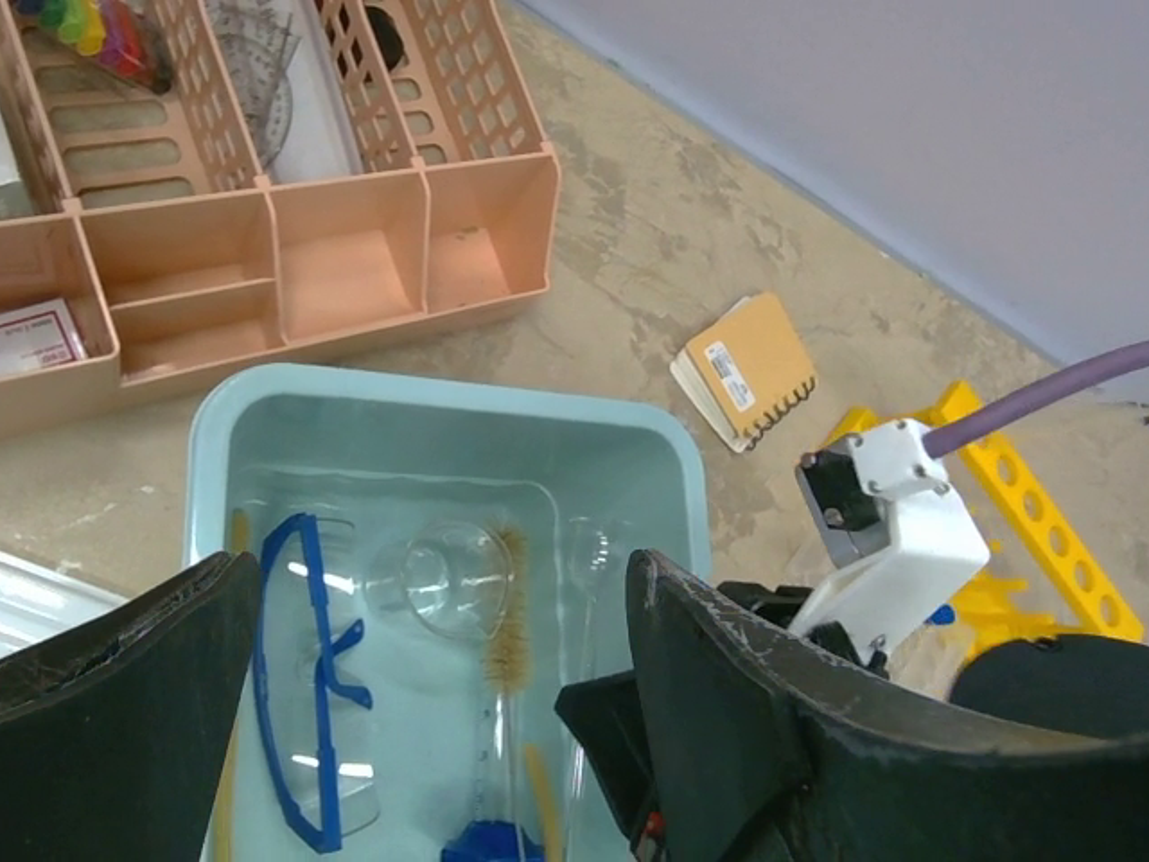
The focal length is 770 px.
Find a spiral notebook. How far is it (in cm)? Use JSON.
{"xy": [745, 372], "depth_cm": 54.7}
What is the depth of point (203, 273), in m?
0.391
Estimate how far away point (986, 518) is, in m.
0.532
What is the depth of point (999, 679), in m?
0.160
